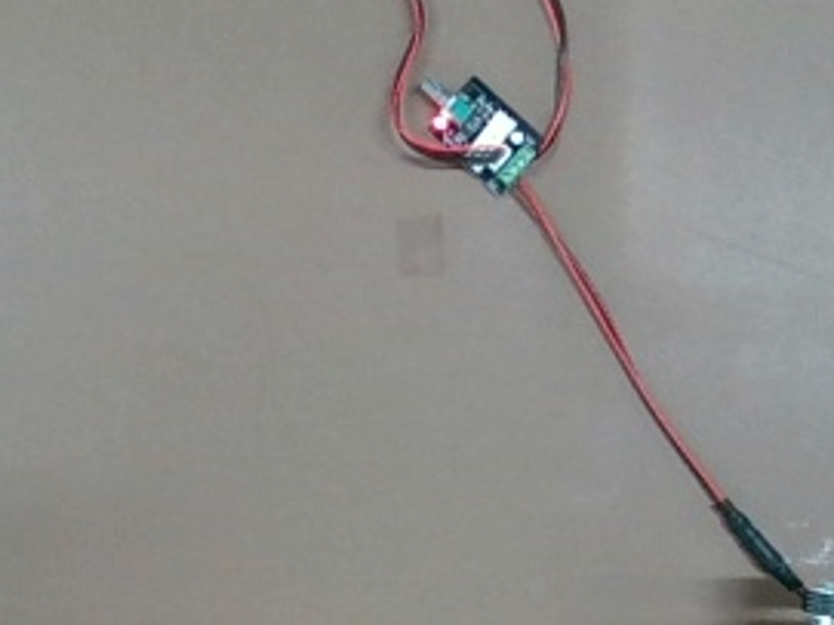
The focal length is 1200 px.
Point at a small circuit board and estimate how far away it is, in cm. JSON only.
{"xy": [475, 121], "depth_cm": 57.9}
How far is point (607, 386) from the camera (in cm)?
60.6
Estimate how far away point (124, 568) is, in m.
0.61
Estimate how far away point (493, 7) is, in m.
0.58
